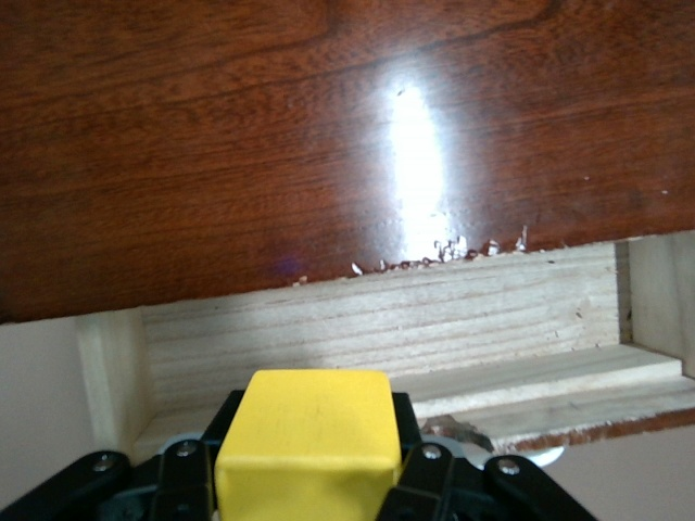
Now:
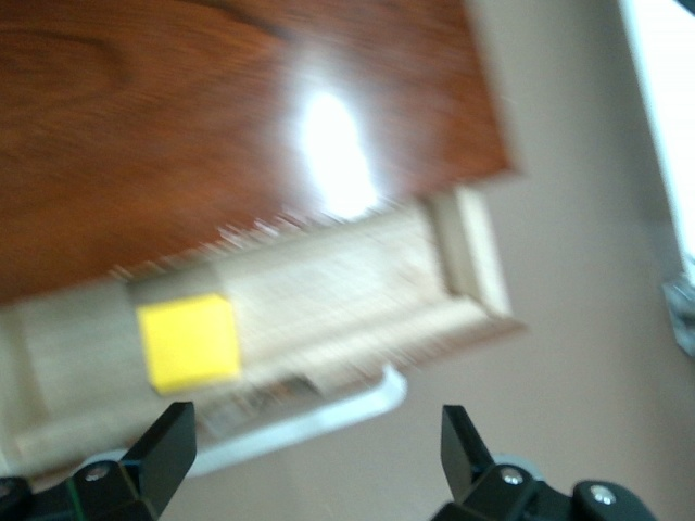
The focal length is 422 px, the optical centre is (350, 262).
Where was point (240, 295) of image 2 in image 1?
[388, 309]
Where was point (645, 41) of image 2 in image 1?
out of view
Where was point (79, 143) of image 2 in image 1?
[276, 106]
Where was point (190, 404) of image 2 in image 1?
on the gripper
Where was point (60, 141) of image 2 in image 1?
[252, 100]
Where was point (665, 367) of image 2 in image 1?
out of view
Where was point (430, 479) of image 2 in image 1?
out of view
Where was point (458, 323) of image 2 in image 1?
[663, 390]
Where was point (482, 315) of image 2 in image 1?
[692, 382]
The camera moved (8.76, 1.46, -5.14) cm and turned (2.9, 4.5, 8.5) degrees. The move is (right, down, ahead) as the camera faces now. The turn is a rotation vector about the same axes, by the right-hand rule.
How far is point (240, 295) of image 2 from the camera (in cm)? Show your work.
In image 1: (388, 309)
Lens distortion: small
With the camera's turn undone = (388, 309) rotated by (-2.9, -4.5, -8.5) degrees = (363, 327)
Shift in x = 363 - 240 = 123 px
Pixels from centre = 363 - 350 = 13 px
Depth = (focal length × move right - pixels from centre × move ahead) / shift = (422 × 8.76 - 13 × (-5.14)) / 123 = (3696.72 - (-66.82)) / 123 = 3763.54 / 123 = 30.6 cm
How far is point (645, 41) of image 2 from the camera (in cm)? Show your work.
In image 1: out of view, so can't triangulate
Depth by eye ≈ 52.7 cm
